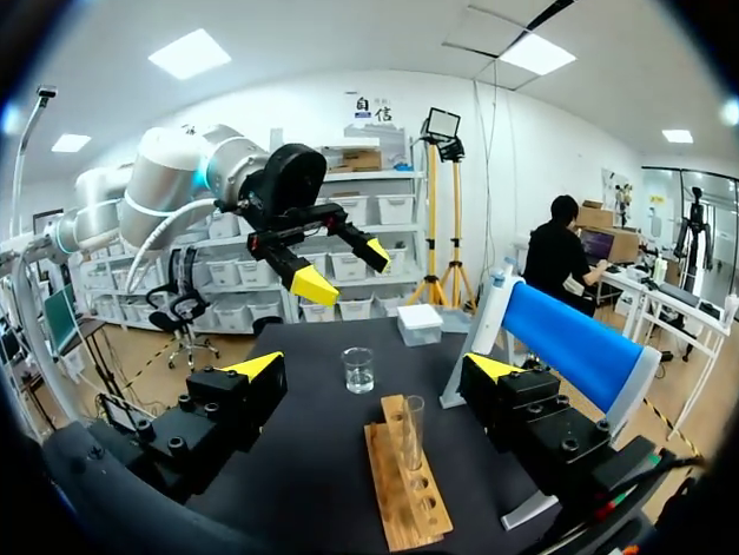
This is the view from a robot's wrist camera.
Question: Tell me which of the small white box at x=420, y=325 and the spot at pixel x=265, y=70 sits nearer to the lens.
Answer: small white box at x=420, y=325

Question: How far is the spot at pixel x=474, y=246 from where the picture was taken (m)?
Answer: 2.495

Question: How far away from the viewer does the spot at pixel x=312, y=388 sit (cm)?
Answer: 50.3

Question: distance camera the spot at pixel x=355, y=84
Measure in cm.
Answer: 196.4

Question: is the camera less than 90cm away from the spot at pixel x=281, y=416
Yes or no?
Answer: yes

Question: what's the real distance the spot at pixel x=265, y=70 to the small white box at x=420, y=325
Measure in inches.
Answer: 105.3

